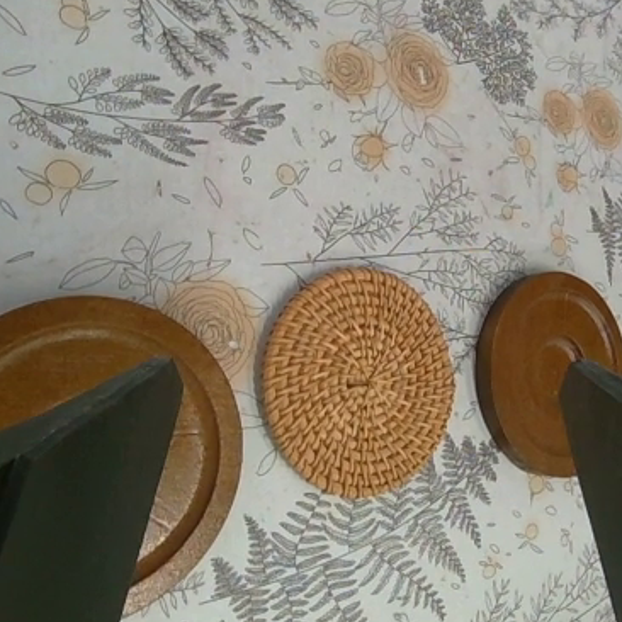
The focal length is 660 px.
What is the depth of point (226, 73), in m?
0.27
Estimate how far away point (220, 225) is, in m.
0.27
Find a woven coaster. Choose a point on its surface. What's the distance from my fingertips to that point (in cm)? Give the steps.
Where the fingertips would meet: at (368, 372), depth ≈ 14.9 cm
Woven coaster: at (359, 383), depth ≈ 28.7 cm
Forward = object depth - fingertip depth = 28.7 - 14.9 = 13.8 cm
Right of the fingertips ≈ -0.8 cm
Down from the fingertips ≈ 2.2 cm
Distance = √(forward² + right² + down²) = √(13.8² + (-0.8)² + 2.2²) = 14.0 cm
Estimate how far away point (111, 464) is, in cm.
11.3
